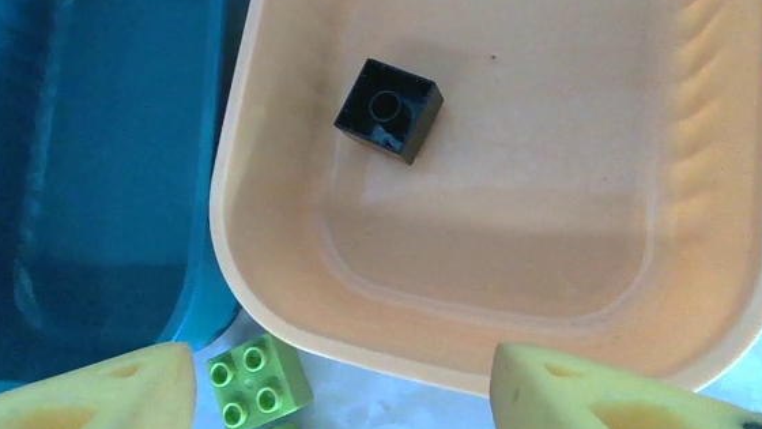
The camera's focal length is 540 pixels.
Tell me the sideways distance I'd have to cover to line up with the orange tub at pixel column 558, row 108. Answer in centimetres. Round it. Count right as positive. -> 9
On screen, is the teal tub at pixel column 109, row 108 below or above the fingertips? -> above
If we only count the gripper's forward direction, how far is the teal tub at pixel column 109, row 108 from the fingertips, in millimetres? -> 207
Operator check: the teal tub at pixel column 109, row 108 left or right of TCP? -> left
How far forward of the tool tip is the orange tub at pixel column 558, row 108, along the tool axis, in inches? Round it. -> 5
